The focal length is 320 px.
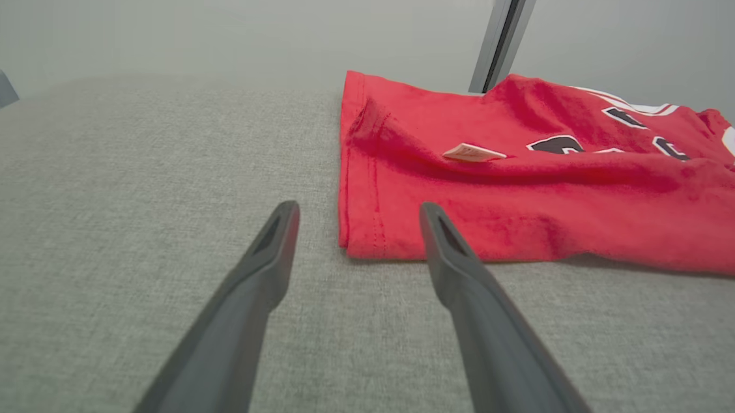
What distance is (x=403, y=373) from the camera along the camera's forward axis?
12.1cm

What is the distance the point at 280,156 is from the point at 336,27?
453mm

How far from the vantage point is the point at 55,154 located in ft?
0.689

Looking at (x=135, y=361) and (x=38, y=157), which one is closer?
(x=135, y=361)

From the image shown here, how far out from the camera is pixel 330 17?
55.3 cm

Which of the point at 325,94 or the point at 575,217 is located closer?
the point at 575,217

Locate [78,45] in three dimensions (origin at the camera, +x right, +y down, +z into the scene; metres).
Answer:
(-0.574, -0.318, 0.594)

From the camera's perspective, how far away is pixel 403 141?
0.185 metres

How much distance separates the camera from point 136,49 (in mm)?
599

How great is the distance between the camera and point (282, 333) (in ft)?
0.424

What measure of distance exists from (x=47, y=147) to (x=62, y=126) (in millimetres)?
32

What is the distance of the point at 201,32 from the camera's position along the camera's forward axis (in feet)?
1.887

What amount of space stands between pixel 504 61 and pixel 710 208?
20.43 inches

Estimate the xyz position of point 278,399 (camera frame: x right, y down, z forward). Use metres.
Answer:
(-0.031, 0.067, 0.113)

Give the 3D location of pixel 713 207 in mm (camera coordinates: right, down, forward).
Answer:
(205, 1, 178)

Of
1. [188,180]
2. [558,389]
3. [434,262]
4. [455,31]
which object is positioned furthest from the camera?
[455,31]

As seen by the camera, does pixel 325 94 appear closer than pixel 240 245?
No

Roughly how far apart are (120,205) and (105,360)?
90mm

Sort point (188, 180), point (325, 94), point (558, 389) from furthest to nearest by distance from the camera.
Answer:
point (325, 94) > point (188, 180) > point (558, 389)

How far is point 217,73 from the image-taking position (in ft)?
2.077

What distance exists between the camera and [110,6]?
0.544m

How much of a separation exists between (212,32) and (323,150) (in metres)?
0.519

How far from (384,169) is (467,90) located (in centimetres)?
53.3
